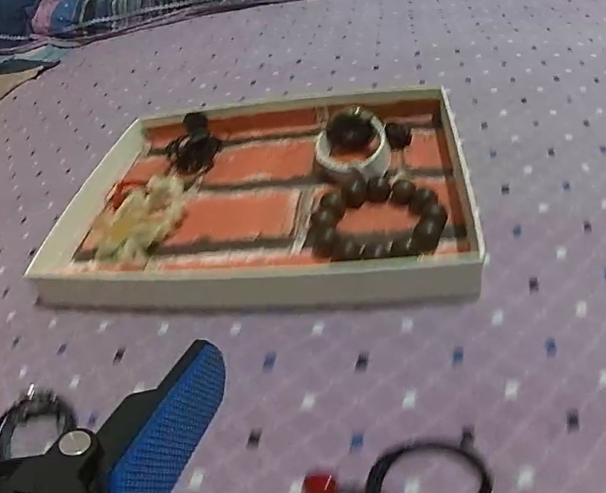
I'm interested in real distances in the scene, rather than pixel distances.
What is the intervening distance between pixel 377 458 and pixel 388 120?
33.3 centimetres

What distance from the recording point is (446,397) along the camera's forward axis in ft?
0.75

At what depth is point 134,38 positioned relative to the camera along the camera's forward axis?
97.1cm

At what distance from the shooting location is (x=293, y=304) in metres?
0.29

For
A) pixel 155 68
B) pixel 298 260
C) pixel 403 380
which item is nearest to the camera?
pixel 403 380

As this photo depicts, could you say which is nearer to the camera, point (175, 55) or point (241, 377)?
point (241, 377)

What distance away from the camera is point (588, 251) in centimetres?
27.7

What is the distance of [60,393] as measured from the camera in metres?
0.28

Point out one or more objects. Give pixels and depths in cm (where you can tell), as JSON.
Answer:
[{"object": "white-rimmed tray", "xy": [261, 293], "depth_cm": 28.9}, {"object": "dark bead bracelet", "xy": [379, 219]}]

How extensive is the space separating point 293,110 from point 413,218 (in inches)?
7.69

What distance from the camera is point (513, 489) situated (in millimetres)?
180

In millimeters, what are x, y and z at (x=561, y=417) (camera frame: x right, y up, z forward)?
(123, -88, 200)

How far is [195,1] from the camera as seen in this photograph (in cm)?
98.8

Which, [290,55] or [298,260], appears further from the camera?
[290,55]

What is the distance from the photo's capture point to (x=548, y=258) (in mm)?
282

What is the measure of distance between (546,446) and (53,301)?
0.35 metres

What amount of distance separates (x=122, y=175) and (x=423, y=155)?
302 mm

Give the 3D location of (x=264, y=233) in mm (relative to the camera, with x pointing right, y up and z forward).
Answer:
(-29, 9, 357)
